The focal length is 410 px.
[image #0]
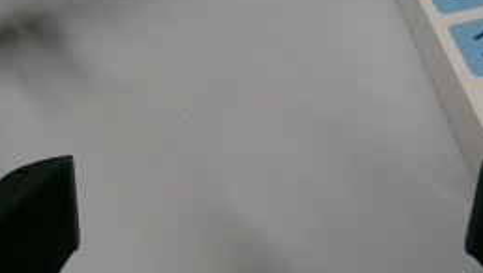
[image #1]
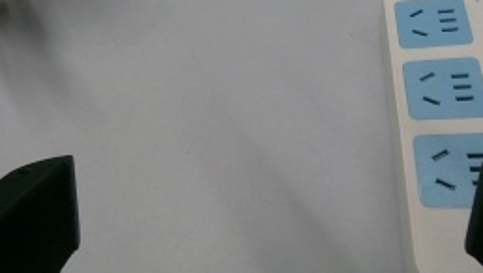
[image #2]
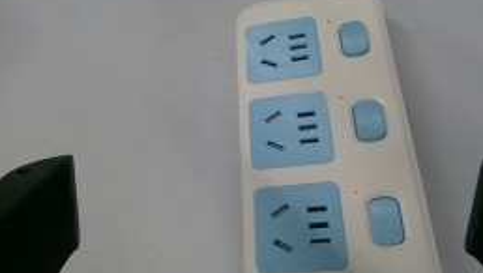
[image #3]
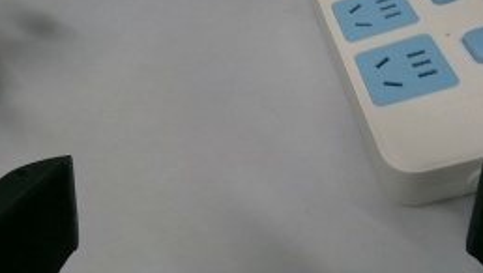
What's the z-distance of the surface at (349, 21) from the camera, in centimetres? approx. 20.2cm
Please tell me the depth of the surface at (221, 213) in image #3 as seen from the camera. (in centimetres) approx. 19.4cm
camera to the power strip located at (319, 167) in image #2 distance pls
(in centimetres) approx. 16.6cm
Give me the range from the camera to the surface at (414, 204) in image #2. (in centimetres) approx. 15.3cm
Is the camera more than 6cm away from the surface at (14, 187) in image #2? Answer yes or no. yes
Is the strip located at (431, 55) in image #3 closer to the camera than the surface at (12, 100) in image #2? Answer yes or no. yes
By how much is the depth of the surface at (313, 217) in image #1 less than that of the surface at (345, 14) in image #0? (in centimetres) 4.3cm
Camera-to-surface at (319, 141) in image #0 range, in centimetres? approx. 19.5cm
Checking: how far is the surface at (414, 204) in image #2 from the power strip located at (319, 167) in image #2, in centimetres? approx. 3.8cm
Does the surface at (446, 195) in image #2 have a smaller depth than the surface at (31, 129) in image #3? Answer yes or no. yes
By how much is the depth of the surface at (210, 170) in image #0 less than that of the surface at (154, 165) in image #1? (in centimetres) 4.2cm
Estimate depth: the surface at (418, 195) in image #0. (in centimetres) approx. 16.4cm
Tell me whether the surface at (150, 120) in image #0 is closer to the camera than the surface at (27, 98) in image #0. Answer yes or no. yes
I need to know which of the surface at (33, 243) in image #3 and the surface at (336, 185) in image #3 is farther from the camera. the surface at (336, 185) in image #3
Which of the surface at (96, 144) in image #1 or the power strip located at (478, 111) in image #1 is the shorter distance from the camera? the power strip located at (478, 111) in image #1
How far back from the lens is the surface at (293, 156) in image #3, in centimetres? approx. 20.1cm
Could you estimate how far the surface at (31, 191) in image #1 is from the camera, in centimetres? approx. 7.4cm
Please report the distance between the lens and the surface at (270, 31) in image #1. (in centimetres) approx. 27.4cm
